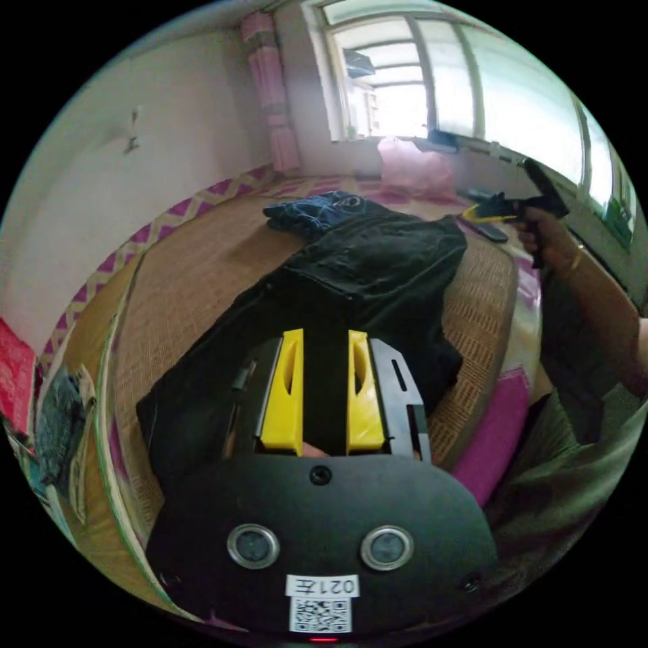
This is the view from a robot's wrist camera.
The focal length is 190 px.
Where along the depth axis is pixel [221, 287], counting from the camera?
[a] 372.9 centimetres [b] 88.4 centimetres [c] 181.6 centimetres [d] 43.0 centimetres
d
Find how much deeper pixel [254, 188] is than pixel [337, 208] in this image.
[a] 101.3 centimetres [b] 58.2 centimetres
a
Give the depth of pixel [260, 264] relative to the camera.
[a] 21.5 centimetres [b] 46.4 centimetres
b
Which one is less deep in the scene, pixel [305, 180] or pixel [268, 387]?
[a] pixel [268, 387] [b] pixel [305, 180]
a
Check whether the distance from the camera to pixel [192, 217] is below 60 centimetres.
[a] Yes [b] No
b
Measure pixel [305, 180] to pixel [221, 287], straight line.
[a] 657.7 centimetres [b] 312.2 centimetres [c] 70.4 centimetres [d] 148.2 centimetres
d
